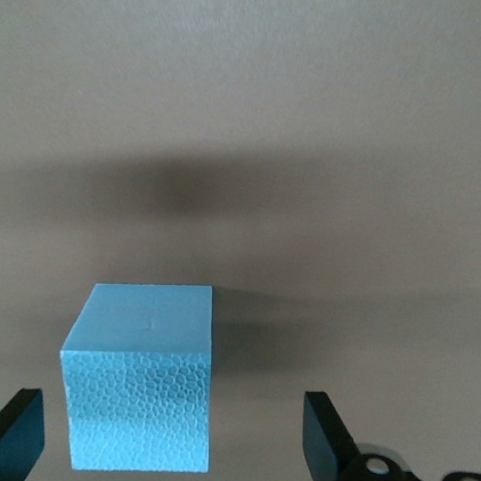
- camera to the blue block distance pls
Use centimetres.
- It's roughly 17.3 centimeters from the lens.
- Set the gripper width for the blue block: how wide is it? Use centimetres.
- Just about 5.8 centimeters.
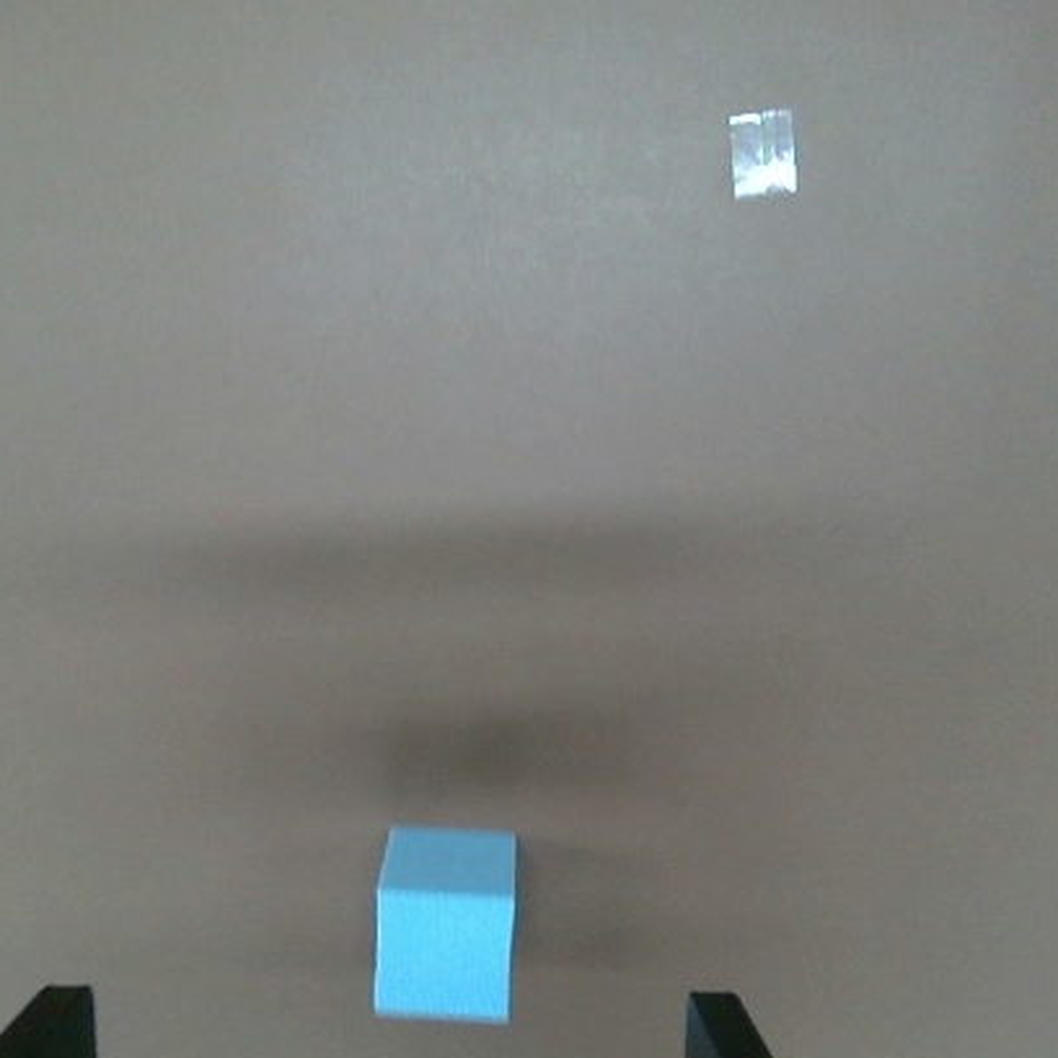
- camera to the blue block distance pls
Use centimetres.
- It's roughly 42.0 centimeters from the lens.
